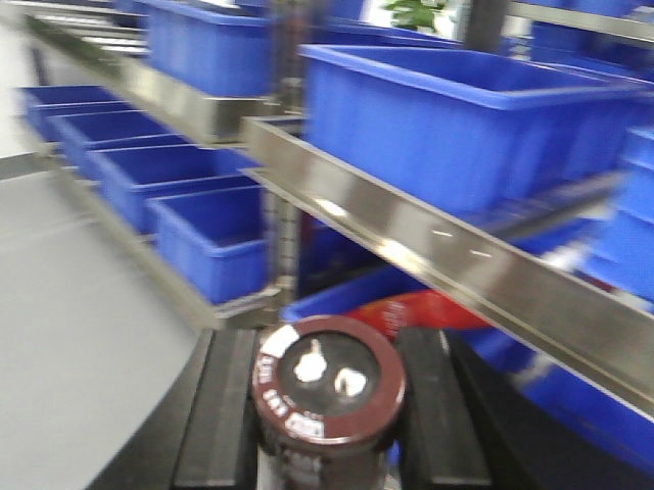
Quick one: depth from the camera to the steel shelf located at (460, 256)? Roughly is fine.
Around 63 centimetres.

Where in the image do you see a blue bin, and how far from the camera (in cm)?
(460, 111), 63 centimetres

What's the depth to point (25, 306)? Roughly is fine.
Around 168 centimetres.

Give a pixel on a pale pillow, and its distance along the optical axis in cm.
Can't see any pale pillow.

